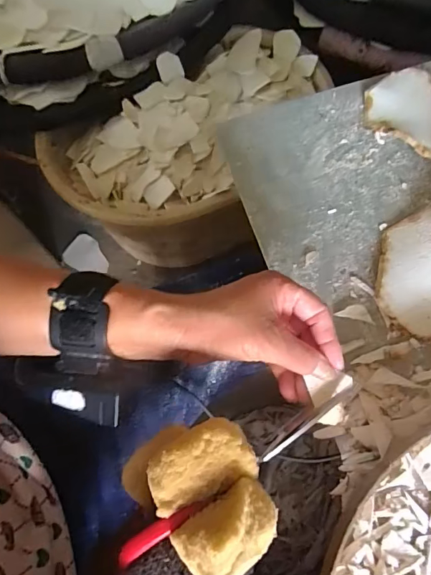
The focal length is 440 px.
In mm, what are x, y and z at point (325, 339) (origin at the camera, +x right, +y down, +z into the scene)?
(80, 38, 307)

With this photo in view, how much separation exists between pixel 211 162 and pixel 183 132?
0.256 feet

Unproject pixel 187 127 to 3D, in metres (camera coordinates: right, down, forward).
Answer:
(-0.048, -0.302, 0.860)

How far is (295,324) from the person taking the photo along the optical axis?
32.5cm

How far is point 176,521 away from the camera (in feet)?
0.773

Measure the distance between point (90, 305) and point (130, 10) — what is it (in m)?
0.875

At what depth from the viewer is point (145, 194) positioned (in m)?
0.857

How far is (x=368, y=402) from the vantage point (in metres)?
0.346

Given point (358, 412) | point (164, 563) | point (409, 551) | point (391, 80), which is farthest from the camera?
point (391, 80)

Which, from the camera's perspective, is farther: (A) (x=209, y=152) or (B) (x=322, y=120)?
(A) (x=209, y=152)

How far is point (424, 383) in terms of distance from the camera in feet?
1.152

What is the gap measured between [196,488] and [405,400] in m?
0.203

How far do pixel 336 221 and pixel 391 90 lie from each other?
17.4cm

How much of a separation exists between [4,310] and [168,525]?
0.165 metres

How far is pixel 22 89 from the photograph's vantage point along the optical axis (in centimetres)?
92.2

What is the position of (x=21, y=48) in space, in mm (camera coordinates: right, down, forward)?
(-366, -458, 915)

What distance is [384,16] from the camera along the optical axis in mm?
891

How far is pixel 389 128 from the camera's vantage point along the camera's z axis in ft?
1.500

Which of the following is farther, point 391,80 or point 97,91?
point 97,91

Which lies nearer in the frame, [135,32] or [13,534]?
[13,534]

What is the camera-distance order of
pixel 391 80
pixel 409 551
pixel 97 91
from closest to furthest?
pixel 409 551 < pixel 391 80 < pixel 97 91

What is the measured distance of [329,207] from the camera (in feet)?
1.445

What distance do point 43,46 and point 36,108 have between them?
113mm
